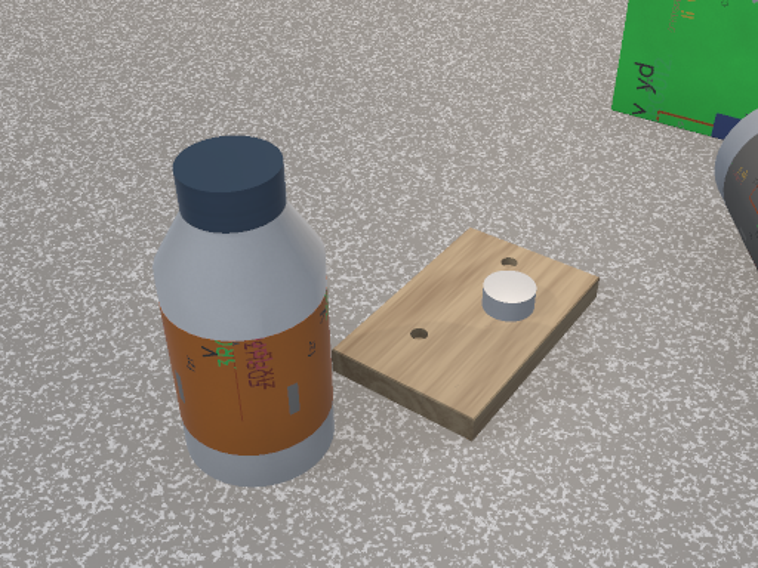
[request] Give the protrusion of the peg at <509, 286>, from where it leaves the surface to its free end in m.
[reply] Approx. 0.01m
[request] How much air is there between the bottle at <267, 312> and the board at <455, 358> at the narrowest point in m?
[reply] Approx. 0.01m
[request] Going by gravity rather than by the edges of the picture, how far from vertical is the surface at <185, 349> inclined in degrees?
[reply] Approx. 0 deg
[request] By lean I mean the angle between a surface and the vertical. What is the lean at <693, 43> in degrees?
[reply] Approx. 0 deg
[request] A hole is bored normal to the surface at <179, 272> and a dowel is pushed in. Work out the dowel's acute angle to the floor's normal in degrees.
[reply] Approx. 60 deg
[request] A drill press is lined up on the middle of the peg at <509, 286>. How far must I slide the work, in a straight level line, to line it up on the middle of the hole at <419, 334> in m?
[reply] Approx. 0.04m
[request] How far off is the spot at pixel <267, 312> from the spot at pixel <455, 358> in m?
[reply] Approx. 0.10m
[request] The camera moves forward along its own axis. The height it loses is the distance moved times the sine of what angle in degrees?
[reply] Approx. 38 deg
